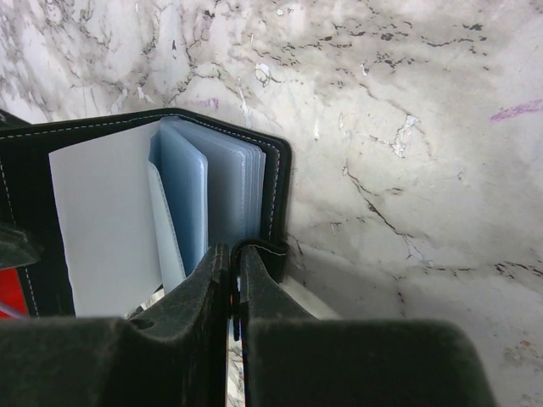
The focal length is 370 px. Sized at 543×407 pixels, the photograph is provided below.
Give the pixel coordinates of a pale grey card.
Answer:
(104, 229)

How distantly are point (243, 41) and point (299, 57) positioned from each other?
0.03 metres

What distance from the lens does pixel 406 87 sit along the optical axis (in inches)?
3.97

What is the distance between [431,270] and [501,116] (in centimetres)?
4.6

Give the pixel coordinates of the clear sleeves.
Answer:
(227, 195)

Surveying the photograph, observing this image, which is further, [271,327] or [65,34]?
[65,34]

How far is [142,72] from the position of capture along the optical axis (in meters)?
0.20

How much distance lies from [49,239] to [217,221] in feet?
0.23

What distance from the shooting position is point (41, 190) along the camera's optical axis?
0.465 ft

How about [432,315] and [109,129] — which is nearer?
[432,315]

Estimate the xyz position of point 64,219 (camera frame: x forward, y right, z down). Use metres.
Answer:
(0.146, -0.086, 0.006)

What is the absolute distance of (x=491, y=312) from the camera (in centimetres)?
10.0

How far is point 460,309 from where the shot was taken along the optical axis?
0.346 ft

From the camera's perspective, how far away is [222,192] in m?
0.15

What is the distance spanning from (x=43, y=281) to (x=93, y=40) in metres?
0.17

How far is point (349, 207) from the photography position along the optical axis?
124 mm

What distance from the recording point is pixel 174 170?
0.16m

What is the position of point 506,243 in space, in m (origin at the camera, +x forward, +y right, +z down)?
(0.093, 0.058, 0.010)

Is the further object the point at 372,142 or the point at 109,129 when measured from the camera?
the point at 109,129
